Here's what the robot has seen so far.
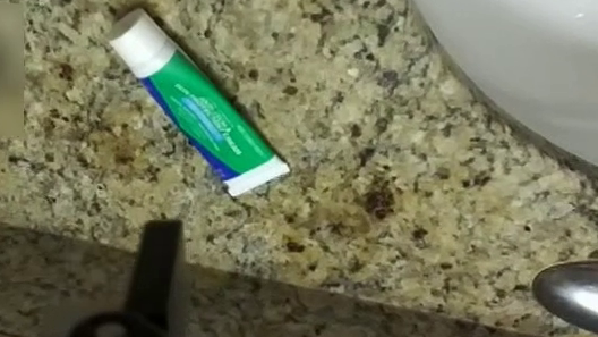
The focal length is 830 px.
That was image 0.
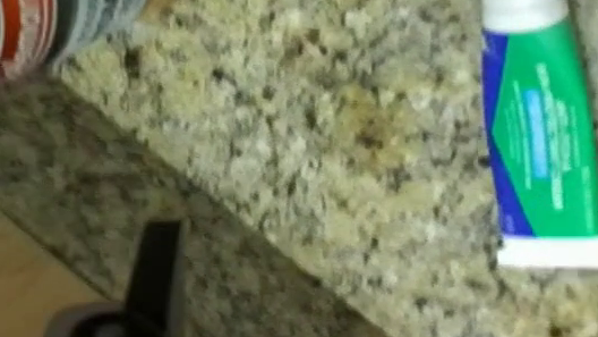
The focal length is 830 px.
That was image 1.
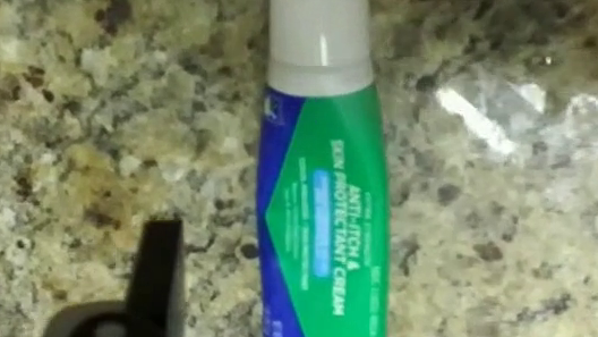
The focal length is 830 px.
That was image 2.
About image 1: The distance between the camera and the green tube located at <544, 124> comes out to 267 millimeters.
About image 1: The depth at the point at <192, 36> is 330 millimeters.
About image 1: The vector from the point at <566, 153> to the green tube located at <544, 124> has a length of 12 millimeters.
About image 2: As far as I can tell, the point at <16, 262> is 240 millimeters from the camera.
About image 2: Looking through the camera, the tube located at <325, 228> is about 208 millimeters away.
